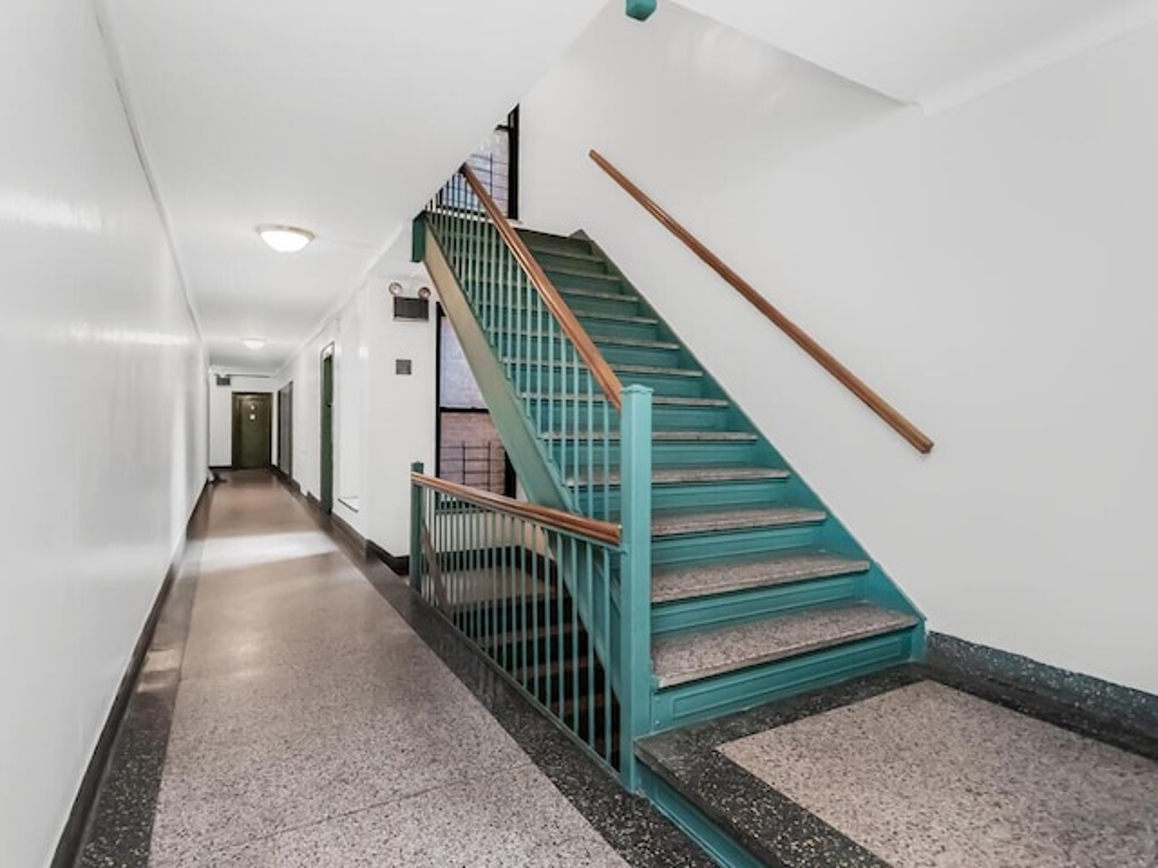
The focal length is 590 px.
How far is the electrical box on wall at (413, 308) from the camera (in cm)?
507.4
